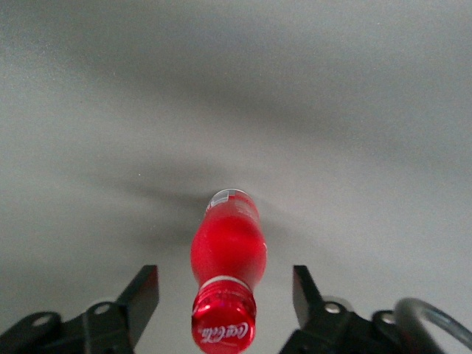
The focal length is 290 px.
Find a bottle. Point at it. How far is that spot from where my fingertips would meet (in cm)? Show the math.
Where the fingertips would meet: pixel (221, 275), depth ≈ 15.5 cm
Bottle: pixel (228, 252), depth ≈ 15.3 cm
Forward = object depth - fingertip depth = 15.3 - 15.5 = -0.2 cm
Right of the fingertips ≈ 0.4 cm
Down from the fingertips ≈ -1.3 cm
Straight-line distance = √(forward² + right² + down²) = √((-0.2)² + 0.4² + (-1.3)²) = 1.4 cm
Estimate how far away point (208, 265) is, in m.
0.148
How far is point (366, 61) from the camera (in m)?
0.273
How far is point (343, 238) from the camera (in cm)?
29.7
